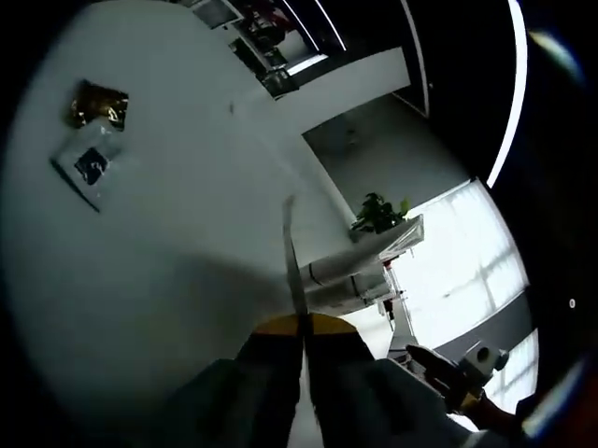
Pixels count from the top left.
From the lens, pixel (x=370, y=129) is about 305 cm away.
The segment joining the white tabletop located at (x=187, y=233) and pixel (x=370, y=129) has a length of 360 cm.
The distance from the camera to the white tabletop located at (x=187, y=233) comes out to 14 cm.
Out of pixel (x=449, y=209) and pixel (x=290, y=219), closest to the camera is pixel (x=290, y=219).
